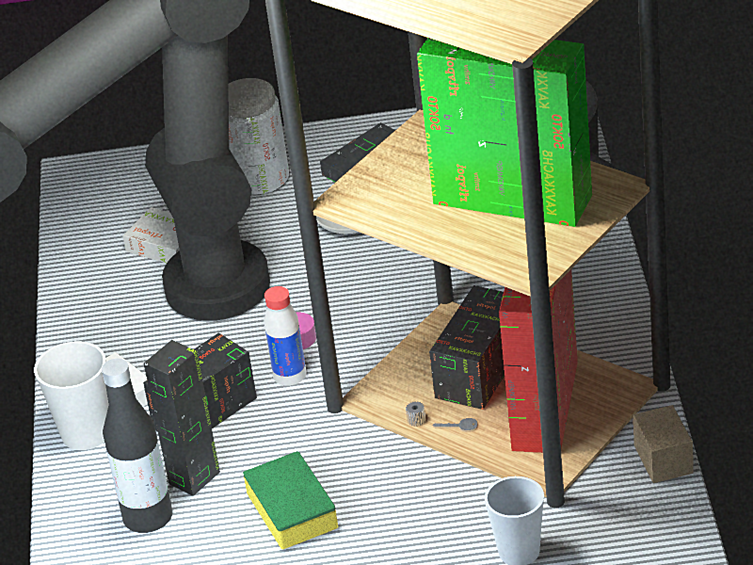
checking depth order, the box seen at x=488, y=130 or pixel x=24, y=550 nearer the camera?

That's the box seen at x=488, y=130.

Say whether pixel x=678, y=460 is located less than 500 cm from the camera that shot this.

yes

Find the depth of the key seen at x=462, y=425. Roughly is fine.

Its depth is about 293 cm.

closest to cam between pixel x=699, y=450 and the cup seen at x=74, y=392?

the cup seen at x=74, y=392

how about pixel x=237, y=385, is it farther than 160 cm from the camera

yes

